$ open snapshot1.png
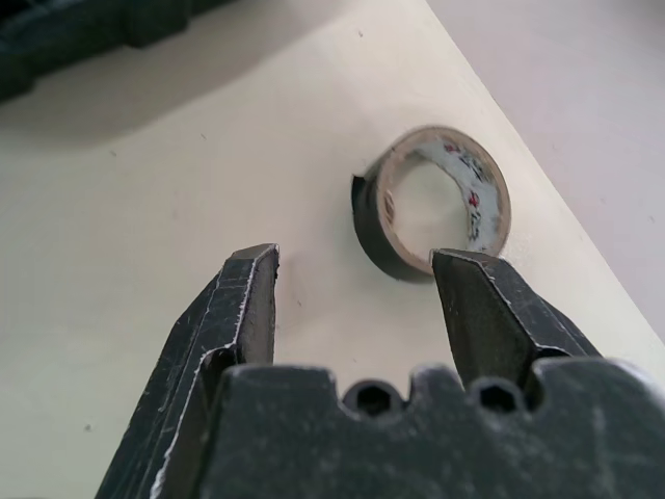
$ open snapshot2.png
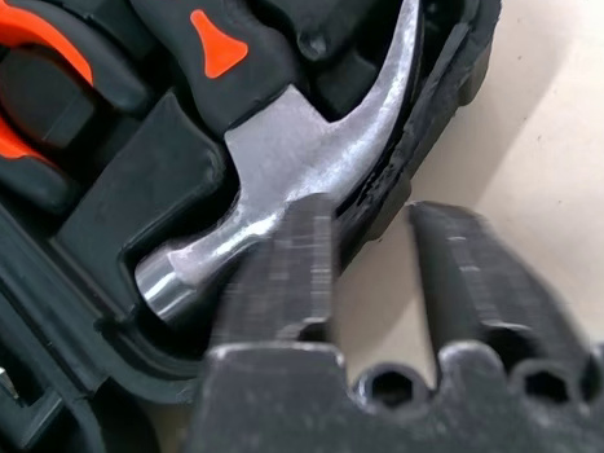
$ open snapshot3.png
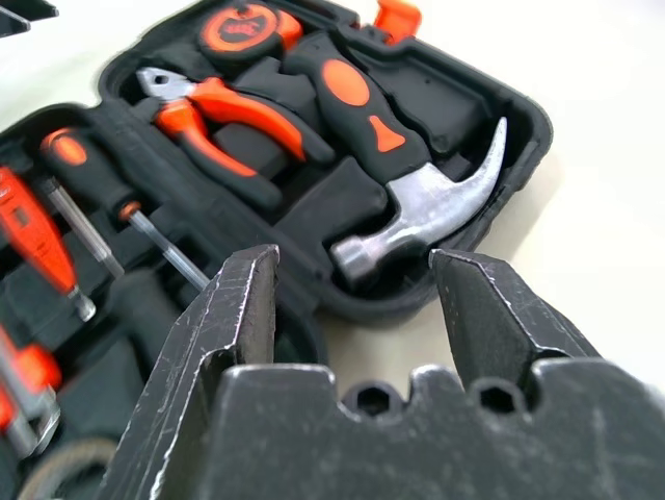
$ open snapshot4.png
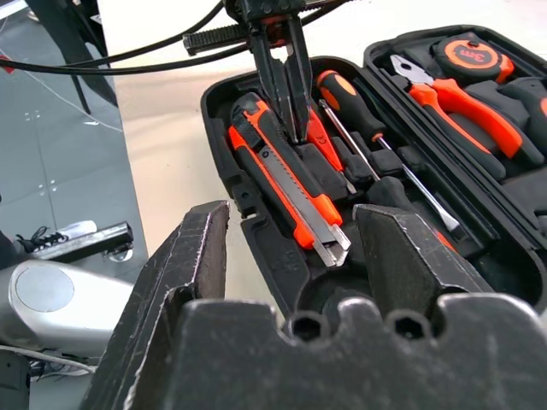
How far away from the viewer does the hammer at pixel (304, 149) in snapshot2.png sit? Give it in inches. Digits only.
4.6
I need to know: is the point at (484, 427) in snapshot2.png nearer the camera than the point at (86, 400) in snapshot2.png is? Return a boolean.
True
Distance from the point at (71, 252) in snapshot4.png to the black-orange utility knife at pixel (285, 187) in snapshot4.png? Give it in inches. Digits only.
36.4
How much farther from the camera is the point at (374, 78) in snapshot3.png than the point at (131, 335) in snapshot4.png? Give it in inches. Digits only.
5.3
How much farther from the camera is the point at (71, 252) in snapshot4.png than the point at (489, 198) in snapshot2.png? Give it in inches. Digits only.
31.7
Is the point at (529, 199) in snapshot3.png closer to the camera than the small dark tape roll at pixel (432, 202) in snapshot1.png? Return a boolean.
False
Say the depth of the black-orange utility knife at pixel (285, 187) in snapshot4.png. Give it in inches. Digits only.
8.6
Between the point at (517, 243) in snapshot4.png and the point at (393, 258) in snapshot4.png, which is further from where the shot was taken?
point at (517, 243) in snapshot4.png
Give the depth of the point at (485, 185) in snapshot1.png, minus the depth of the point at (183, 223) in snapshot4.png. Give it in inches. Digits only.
2.4
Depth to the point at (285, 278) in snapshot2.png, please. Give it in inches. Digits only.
2.9
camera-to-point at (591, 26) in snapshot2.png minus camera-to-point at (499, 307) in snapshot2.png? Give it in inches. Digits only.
2.5
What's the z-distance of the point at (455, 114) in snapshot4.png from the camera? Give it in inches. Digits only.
10.4
